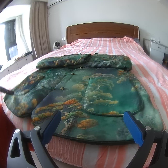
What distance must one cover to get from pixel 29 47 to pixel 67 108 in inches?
111.45

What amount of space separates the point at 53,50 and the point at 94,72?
2588 millimetres

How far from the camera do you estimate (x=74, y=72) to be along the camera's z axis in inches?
13.24

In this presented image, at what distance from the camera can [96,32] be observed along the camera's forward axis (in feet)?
5.411

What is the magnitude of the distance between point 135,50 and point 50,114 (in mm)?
1415

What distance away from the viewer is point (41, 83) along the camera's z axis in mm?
286

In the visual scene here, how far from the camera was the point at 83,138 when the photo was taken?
0.349 ft

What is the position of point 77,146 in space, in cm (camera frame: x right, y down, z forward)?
(-1.7, 12.4, 12.3)

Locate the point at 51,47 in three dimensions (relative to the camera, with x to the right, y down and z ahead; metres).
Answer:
(-1.147, -1.278, 2.374)

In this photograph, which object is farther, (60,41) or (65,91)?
(60,41)

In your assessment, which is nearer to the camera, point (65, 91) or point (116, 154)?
point (116, 154)

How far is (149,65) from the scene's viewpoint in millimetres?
442

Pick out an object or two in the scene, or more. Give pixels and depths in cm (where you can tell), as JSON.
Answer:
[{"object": "window", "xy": [10, 37]}, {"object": "bed", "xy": [155, 77], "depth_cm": 30.5}, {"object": "headboard", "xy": [102, 31], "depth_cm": 159.4}, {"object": "padded green jacket", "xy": [91, 90], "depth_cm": 20.9}]

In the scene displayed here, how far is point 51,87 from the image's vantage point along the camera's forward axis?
0.251m

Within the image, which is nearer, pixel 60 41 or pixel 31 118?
pixel 31 118

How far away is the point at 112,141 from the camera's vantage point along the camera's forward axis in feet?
0.310

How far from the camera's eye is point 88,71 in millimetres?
320

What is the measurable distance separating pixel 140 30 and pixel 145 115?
2.367 meters
